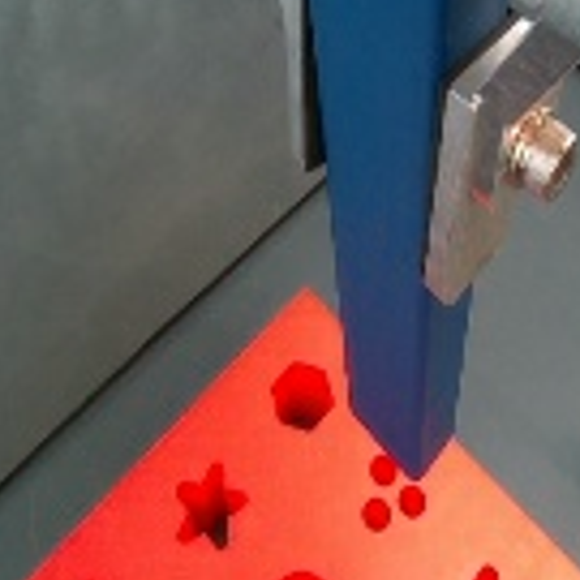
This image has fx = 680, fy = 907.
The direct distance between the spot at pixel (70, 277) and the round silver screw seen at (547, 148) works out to 357 millimeters.
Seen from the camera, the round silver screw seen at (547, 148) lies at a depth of 116 millimeters.
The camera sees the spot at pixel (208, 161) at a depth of 467 millimeters.
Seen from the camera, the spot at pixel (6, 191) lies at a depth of 405 millimeters.
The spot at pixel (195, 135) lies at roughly 461 millimeters from the camera.
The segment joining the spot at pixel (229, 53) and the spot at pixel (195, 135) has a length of 50 millimeters.
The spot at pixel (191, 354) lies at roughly 455 millimeters from the camera.
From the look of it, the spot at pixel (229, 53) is 470 millimeters from the camera.
